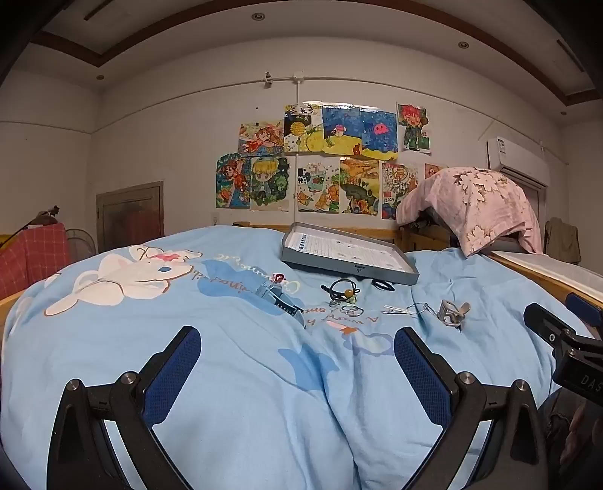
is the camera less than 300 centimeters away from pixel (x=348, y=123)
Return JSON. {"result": true}
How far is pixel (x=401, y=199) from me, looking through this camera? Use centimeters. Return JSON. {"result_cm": 138.2}
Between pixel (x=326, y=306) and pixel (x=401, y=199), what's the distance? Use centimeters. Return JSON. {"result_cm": 126.1}
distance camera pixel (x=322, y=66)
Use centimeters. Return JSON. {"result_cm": 120.0}
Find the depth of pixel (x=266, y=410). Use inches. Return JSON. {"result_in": 6.6}
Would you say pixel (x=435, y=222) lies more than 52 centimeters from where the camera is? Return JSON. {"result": true}
